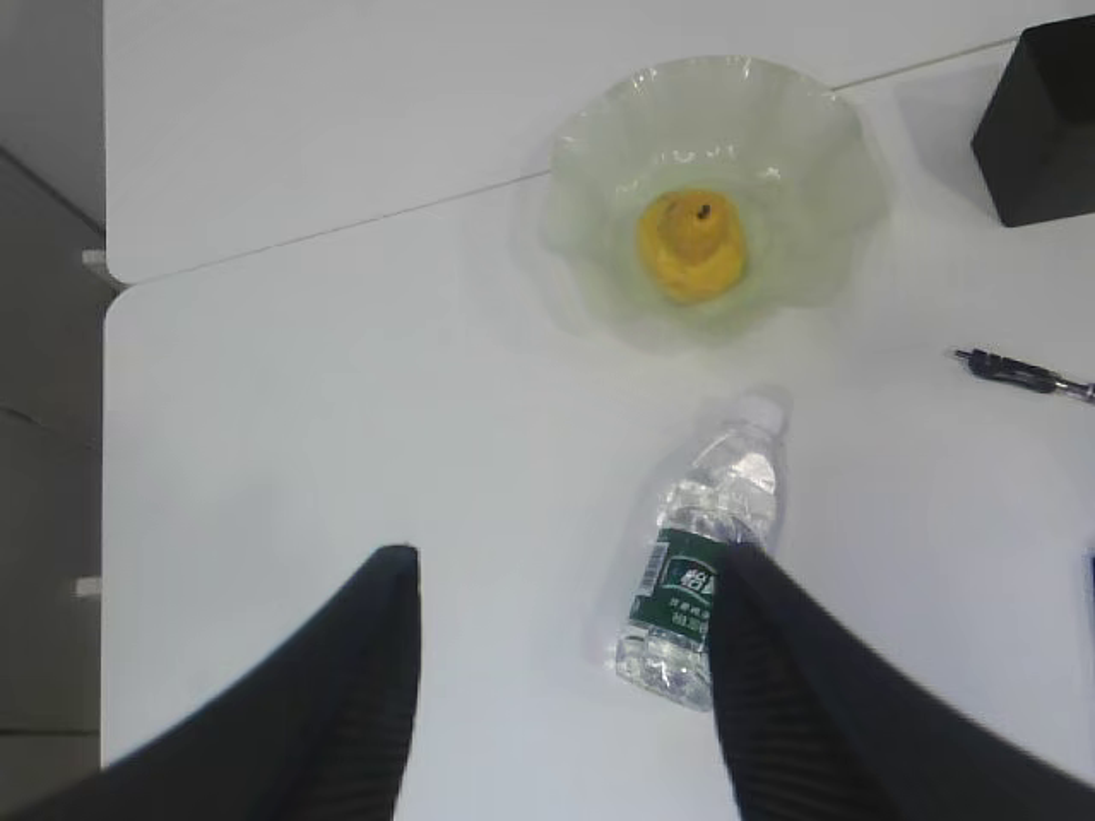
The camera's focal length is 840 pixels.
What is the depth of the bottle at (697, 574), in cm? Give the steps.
Real size ≈ 17.8 cm
Edge pixels: (654, 690), (765, 397)
Size in pixels = √((765 - 654)² + (690 - 397)²) = 313 px
Distance from the camera = focal length × real size / size in pixels = 840 × 17.8 / 313 = 47.8 cm
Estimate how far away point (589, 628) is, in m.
0.506
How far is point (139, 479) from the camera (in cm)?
59.8
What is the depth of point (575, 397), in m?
0.566
